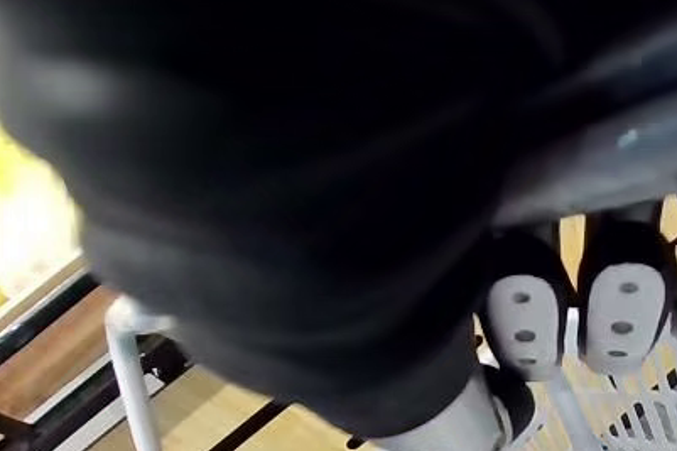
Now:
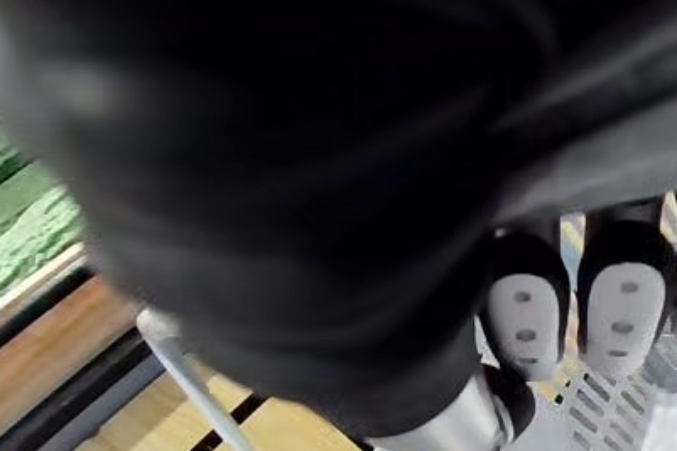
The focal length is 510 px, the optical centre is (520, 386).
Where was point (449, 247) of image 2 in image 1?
on the gripper
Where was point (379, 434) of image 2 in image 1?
on the gripper
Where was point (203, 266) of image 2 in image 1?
on the gripper
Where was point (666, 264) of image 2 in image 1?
on the gripper
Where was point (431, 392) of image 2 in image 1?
on the gripper
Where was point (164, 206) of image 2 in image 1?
on the gripper
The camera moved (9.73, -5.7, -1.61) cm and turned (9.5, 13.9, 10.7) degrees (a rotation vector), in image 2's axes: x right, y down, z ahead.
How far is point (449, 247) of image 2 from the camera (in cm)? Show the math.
Match in image 1: it moves with the camera, so can't triangulate
Depth by eye: about 6.4 cm
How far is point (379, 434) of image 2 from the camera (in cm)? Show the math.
Match in image 1: it moves with the camera, so can't triangulate
Depth by eye: about 8.6 cm
